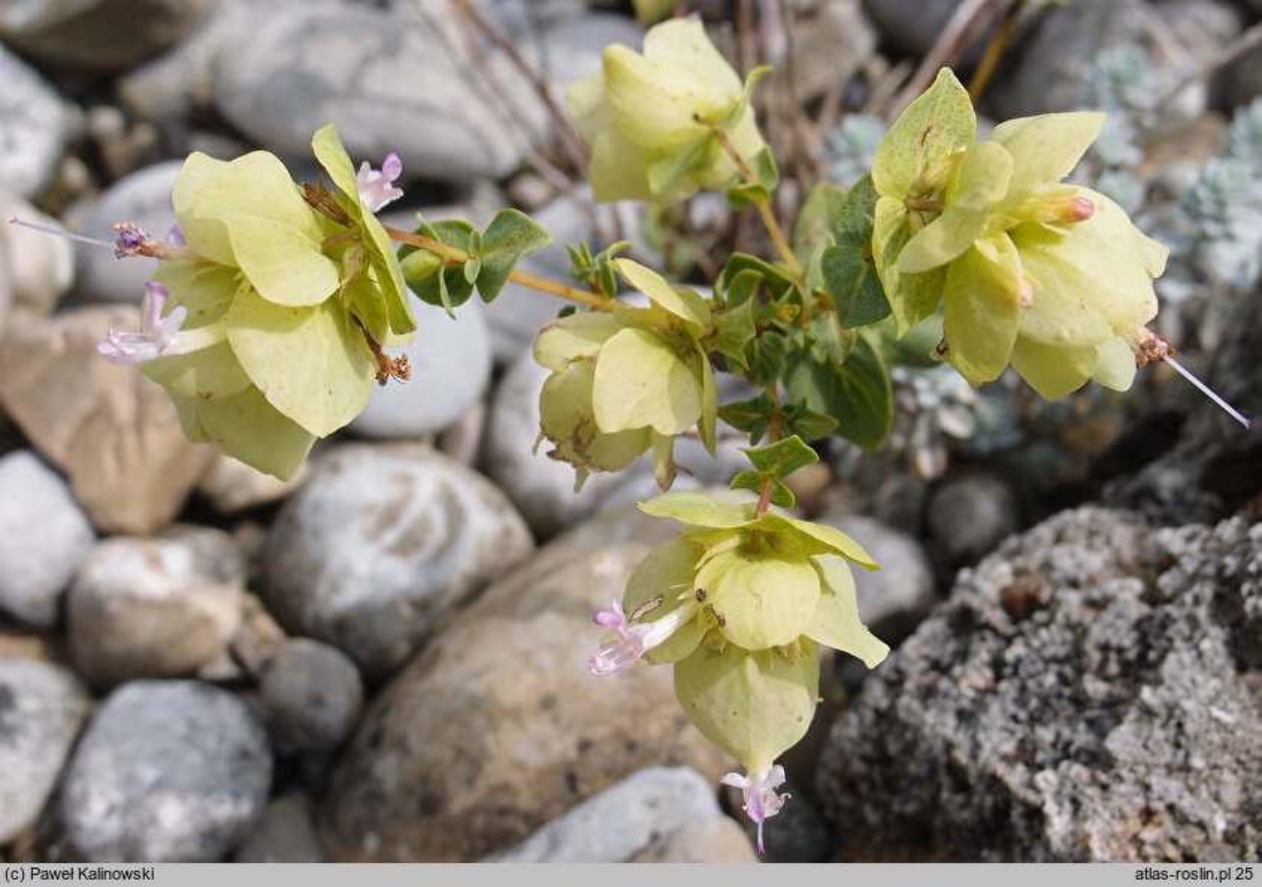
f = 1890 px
Q: If I'm looking through this camera, how far away is the small green leaf seen at [925, 136] (centimetres)?
A: 25.9 cm
Q: If I'm looking through this camera, how far away is the thin brown stick seen at [514, 277] (centimetres)?
A: 27.9 cm
Q: If I'm looking through this camera, how far away is the green leaf seen at [269, 230] (centimetres)?
A: 25.0 cm
Q: If I'm looking through this camera, how far away is the flower cluster seen at [743, 627] (centimetres)?
A: 25.2 cm
Q: If I'm looking through this camera, how far away is the large gray rock seen at [510, 716] (centimetres)?
A: 43.3 cm
Q: If I'm looking through this camera, how far away is the surface at [511, 326] (centimetres)?
A: 57.2 cm
Q: Estimate how far from the lens the surface at [950, 114] is. (in centimetres)
A: 25.8 cm
